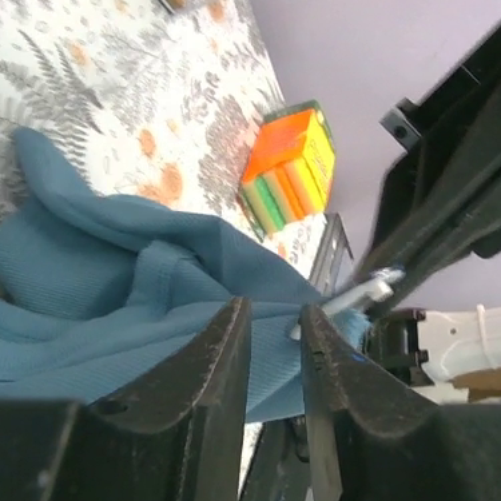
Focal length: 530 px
From the tips of the fingers, how far is it to the cloth at (115, 279)?
Options: 257 millimeters | 153 millimeters
153 millimeters
